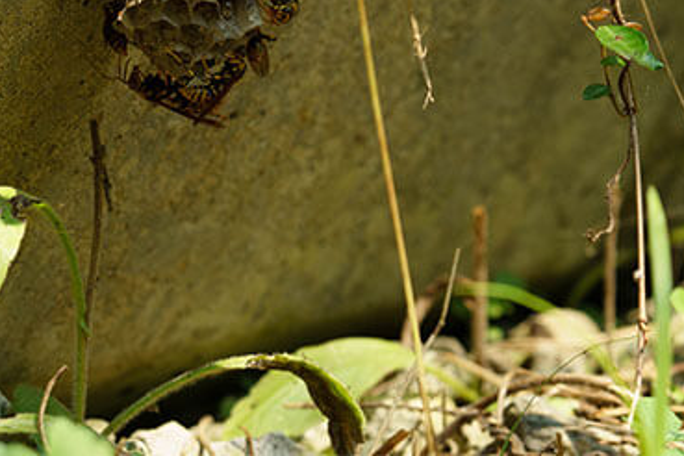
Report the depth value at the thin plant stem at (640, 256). 36.1 centimetres
